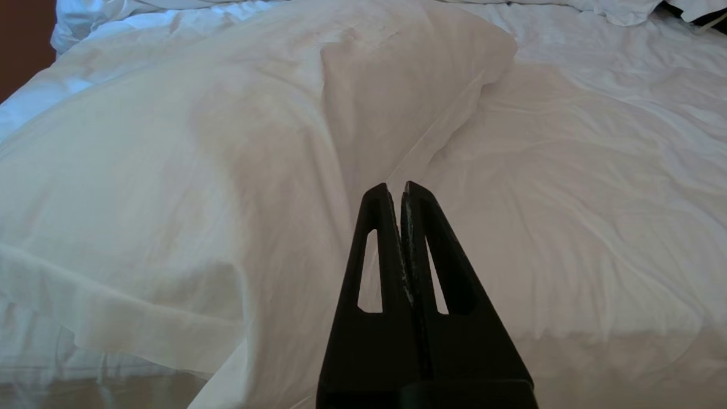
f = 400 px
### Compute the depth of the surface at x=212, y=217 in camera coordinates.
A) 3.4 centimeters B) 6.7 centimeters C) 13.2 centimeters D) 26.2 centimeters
D)

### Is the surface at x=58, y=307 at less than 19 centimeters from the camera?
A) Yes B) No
B)

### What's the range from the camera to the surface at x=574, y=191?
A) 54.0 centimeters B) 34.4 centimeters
A)

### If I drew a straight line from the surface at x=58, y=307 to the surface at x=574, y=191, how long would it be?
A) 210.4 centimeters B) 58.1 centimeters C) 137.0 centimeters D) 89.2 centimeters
B)

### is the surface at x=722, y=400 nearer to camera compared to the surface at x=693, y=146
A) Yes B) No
A)

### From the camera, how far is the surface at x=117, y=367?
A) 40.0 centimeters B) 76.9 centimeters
A)

